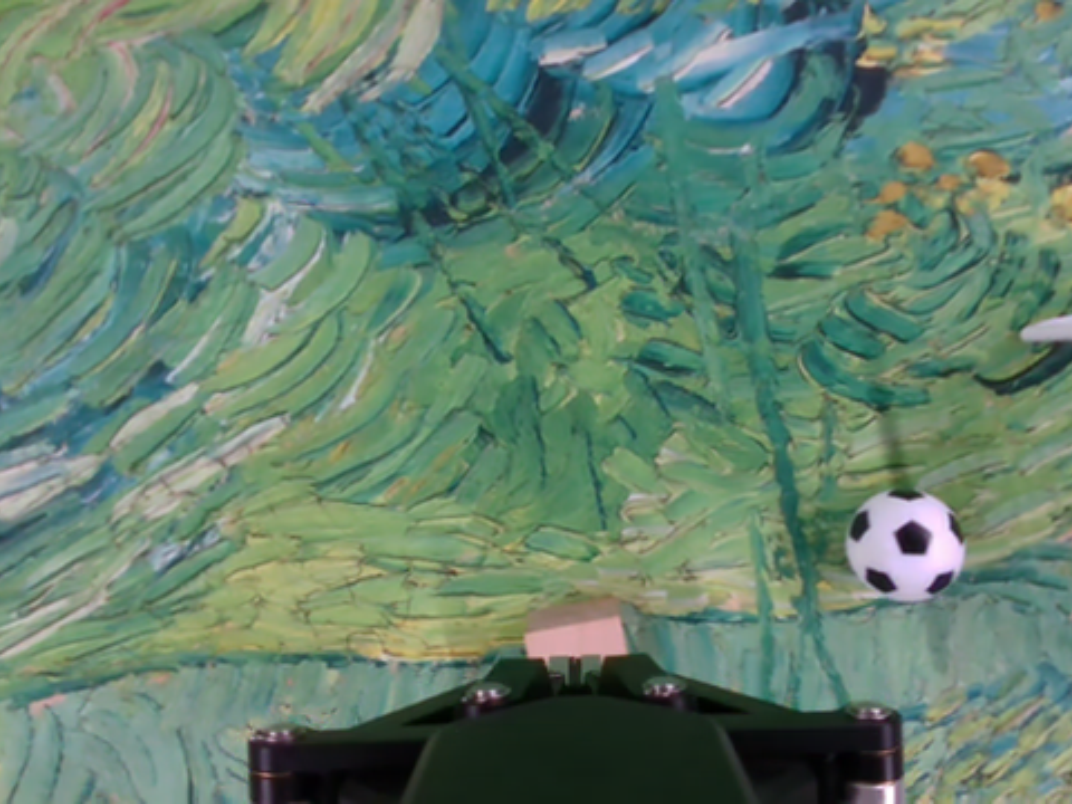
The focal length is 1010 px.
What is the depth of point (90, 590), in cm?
33.3
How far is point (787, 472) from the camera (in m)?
0.340
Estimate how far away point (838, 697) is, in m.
0.344
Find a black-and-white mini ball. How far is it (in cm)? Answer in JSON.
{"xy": [903, 534], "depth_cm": 30.9}
